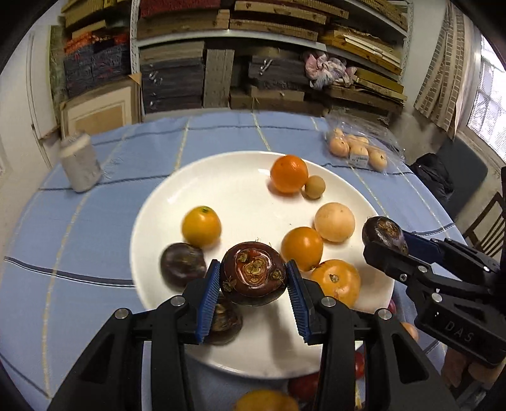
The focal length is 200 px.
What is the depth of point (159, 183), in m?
0.25
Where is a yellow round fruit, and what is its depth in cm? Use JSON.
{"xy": [201, 226], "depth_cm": 15.8}
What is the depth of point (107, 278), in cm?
15.0
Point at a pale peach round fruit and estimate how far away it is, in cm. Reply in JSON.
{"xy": [334, 222], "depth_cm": 18.5}
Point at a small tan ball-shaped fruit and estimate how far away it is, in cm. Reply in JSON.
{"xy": [315, 187], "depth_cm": 23.2}
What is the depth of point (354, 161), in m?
0.33
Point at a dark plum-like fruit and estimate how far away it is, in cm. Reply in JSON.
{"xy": [182, 264], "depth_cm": 14.1}
